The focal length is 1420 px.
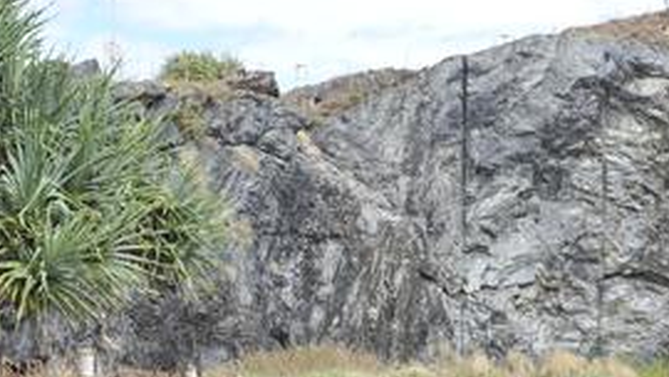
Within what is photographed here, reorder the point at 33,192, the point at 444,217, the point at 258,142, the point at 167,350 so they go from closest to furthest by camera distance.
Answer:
1. the point at 33,192
2. the point at 167,350
3. the point at 258,142
4. the point at 444,217

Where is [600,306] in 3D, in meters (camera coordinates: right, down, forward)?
(7.17, 3.20, 39.70)

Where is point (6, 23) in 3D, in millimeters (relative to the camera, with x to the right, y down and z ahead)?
(-3682, -1861, 15638)

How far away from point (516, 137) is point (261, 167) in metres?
10.1

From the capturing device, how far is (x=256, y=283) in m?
30.6

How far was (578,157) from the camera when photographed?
1581 inches

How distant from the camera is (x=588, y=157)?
40.2 m

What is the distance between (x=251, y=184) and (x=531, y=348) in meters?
10.8

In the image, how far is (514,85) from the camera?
40.2 m

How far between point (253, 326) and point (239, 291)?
0.80 m

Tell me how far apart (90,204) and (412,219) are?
22227 mm

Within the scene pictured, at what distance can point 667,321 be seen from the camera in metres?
39.9

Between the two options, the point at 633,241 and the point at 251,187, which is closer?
the point at 251,187

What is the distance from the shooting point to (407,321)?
34014 millimetres

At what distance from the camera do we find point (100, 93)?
16325mm

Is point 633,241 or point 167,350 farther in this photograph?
point 633,241

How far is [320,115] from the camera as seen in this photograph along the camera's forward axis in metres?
39.4

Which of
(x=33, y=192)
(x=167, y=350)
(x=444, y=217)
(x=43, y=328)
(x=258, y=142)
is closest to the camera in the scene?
(x=33, y=192)

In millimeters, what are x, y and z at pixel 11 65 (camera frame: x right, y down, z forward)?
(-3592, -1373, 15496)

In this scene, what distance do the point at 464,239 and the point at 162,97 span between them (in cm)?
1114

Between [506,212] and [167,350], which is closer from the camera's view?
[167,350]

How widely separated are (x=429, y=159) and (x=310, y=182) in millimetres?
7466

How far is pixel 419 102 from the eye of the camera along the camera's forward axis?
4003 cm
